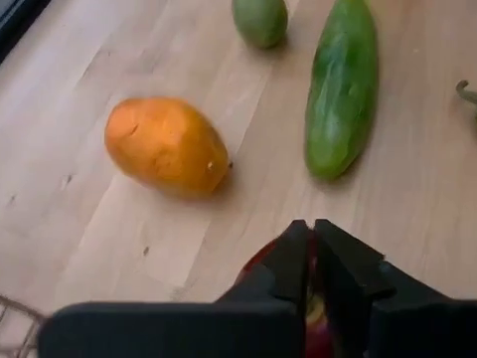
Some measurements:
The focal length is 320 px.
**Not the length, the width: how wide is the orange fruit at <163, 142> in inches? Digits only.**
2.2

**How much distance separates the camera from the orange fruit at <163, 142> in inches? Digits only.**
7.3

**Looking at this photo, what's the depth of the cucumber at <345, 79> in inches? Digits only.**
8.0

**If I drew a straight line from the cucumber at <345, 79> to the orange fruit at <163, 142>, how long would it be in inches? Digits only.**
4.7

